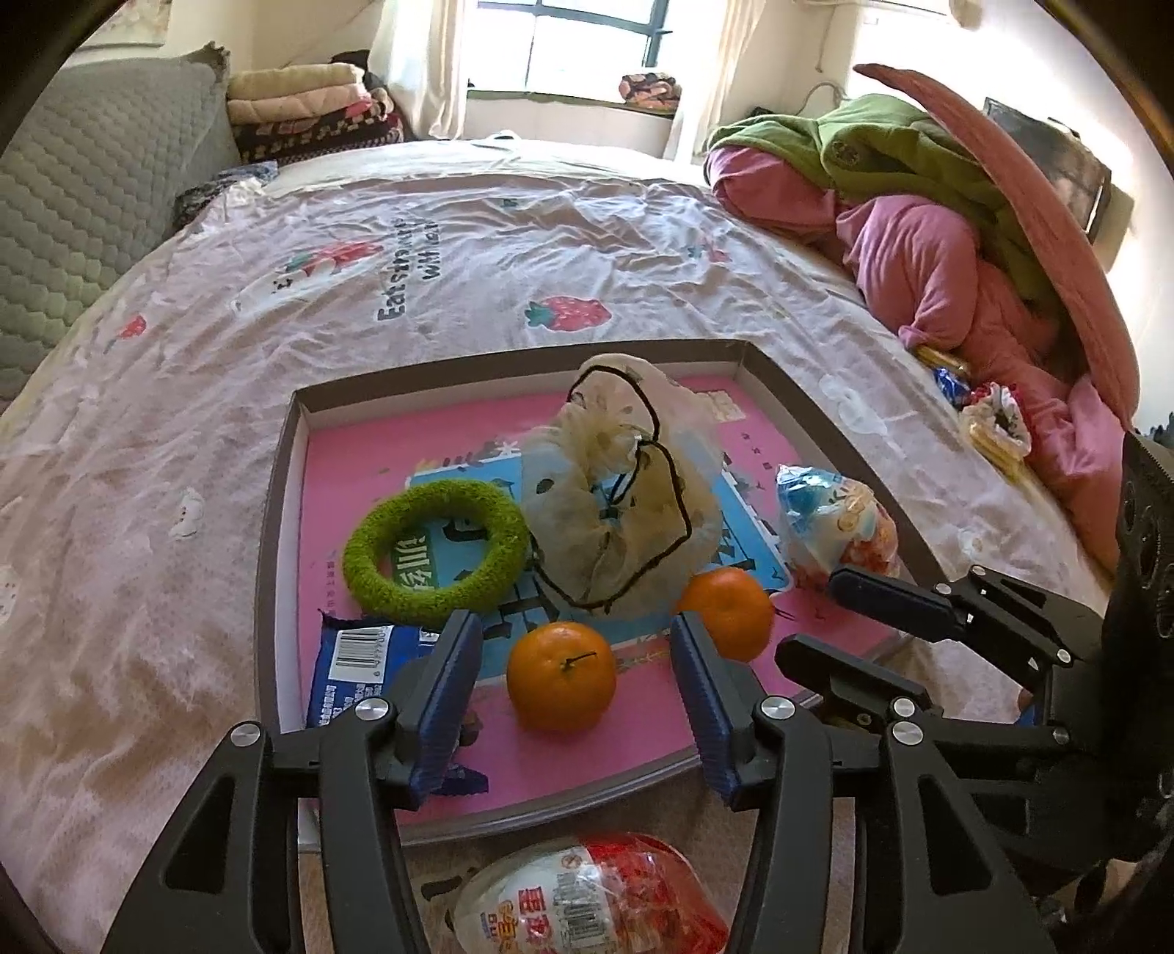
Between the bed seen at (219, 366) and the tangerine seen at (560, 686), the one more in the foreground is the tangerine.
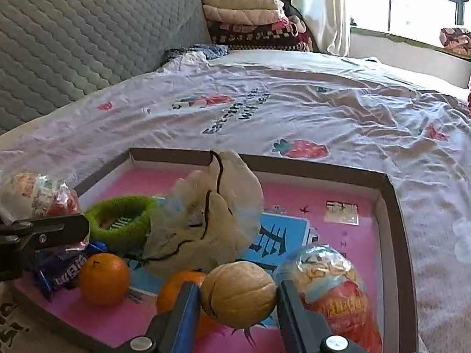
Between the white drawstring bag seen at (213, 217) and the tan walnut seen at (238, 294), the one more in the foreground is the tan walnut.
